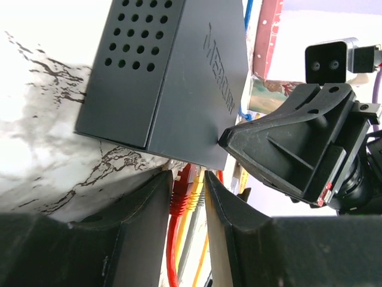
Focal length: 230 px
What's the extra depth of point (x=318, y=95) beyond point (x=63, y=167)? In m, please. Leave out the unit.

0.125

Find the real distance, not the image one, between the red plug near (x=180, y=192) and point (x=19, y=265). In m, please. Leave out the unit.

0.117

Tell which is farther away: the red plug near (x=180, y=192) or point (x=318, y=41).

point (x=318, y=41)

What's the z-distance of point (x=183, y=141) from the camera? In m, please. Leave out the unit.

0.093

